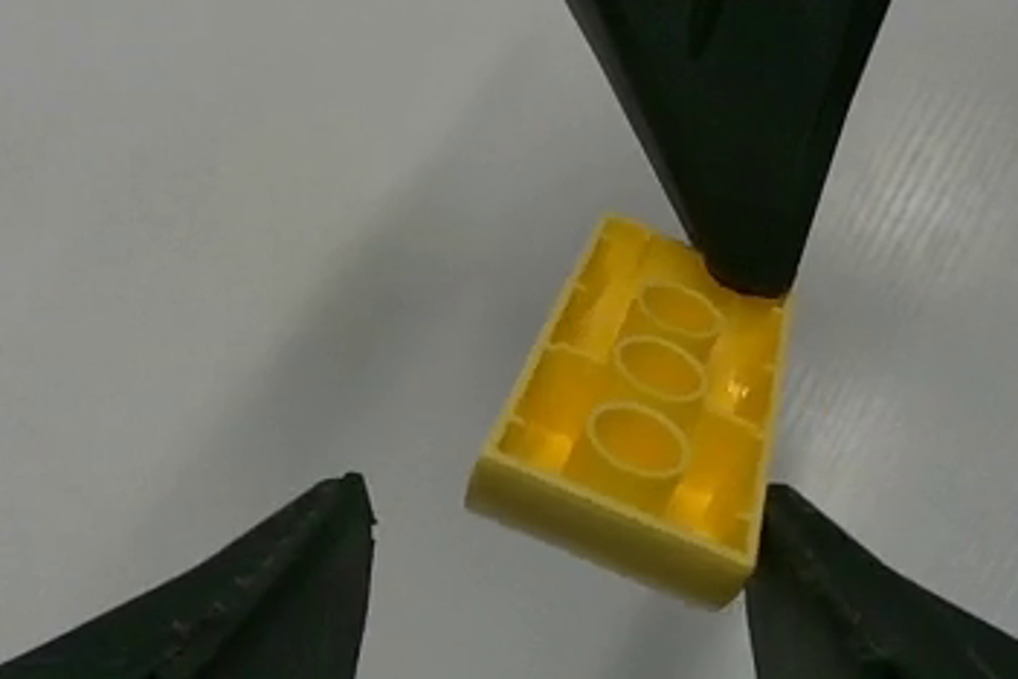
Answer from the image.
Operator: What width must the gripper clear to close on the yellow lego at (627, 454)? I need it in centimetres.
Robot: 3.3 centimetres
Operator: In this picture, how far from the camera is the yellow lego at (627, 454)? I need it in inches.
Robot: 5.5 inches
